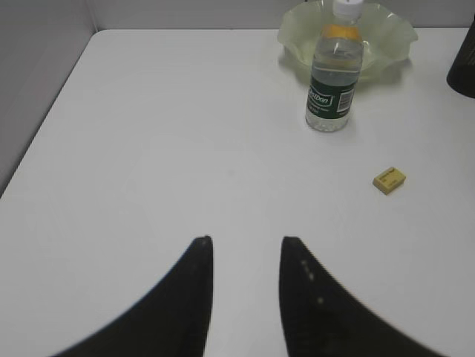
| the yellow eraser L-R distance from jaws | Right by 7.0 inches |
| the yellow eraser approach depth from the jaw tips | 11.7 inches |
